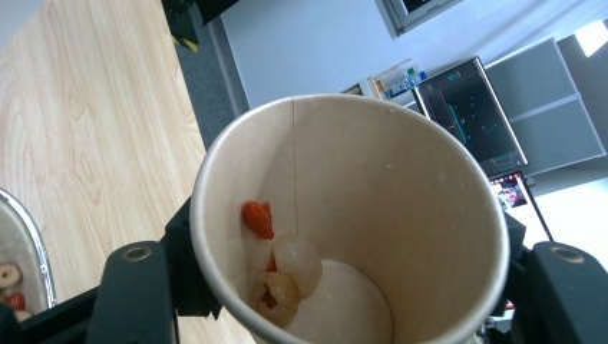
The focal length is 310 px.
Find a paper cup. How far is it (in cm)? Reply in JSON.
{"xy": [372, 184], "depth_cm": 11.6}
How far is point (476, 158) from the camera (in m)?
1.60
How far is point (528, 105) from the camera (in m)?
1.78
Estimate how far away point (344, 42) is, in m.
1.46
